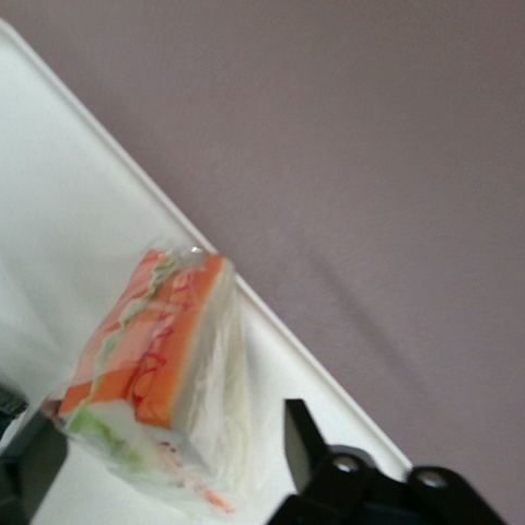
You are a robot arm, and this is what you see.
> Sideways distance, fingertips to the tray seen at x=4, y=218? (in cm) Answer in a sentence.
My estimate is 10.5 cm left.
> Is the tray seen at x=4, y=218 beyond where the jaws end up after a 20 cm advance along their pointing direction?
no
